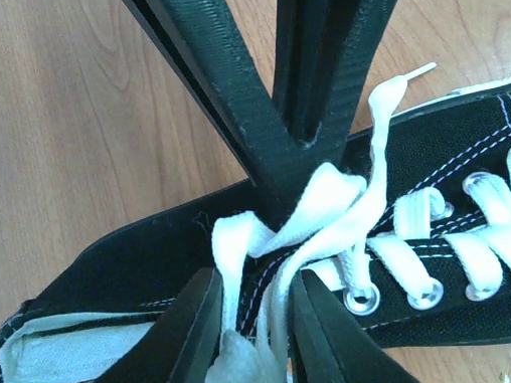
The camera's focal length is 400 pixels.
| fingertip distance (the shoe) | 6 cm. |
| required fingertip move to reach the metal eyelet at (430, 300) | 5 cm right / 1 cm down / 1 cm forward. |
